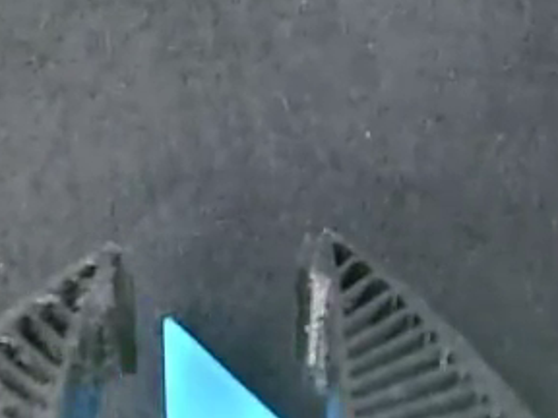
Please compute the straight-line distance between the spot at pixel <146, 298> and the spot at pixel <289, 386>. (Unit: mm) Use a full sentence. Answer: distance from the spot at pixel <146, 298> to the spot at pixel <289, 386> is roughly 29 mm
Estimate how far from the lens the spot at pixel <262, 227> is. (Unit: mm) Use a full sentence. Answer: The picture puts the spot at pixel <262, 227> at a depth of 155 mm.
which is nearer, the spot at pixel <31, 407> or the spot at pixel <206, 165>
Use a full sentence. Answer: Of the spot at pixel <31, 407> and the spot at pixel <206, 165>, nearest the camera position is the spot at pixel <31, 407>.
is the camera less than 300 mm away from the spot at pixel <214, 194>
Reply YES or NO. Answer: YES
